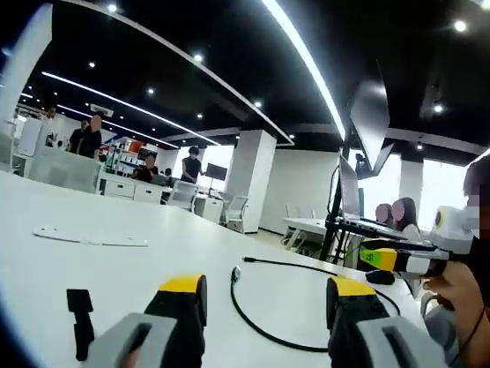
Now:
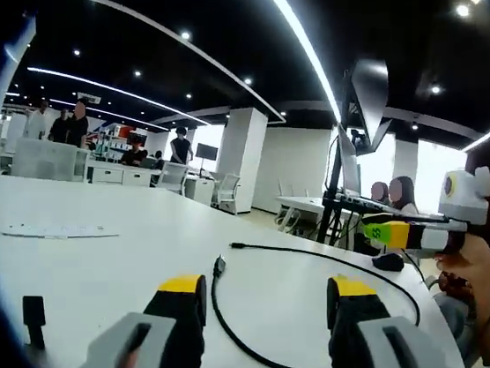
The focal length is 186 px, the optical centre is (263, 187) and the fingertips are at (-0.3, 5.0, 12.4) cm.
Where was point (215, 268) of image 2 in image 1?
[232, 275]
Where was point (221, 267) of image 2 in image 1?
[237, 274]
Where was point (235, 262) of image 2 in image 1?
[248, 274]
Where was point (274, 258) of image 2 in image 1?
[281, 271]
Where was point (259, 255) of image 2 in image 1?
[268, 269]
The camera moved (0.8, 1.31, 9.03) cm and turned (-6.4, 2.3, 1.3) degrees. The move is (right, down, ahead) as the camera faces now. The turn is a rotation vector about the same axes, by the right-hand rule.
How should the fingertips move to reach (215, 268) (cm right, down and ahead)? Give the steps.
In image 1: (232, 275)
Lens distortion: too large to triangulate
Estimated depth ≈ 25.8 cm
Right of the camera ≈ -7.3 cm
Down from the camera ≈ 12.3 cm
From the fingertips = (right, down, depth) - fingertips = (-7.3, 12.3, 25.8) - (-0.3, 5.0, 12.4) = (-7.0, 7.3, 13.4) cm
Would closing now pinch that exact spot? no
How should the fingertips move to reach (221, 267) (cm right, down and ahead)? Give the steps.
In image 1: (237, 274)
Lens distortion: too large to triangulate
Estimated depth ≈ 27.1 cm
Right of the camera ≈ -6.6 cm
Down from the camera ≈ 12.6 cm
From the fingertips = (right, down, depth) - fingertips = (-6.6, 12.6, 27.1) - (-0.3, 5.0, 12.4) = (-6.3, 7.6, 14.7) cm
Would closing now pinch that exact spot? no
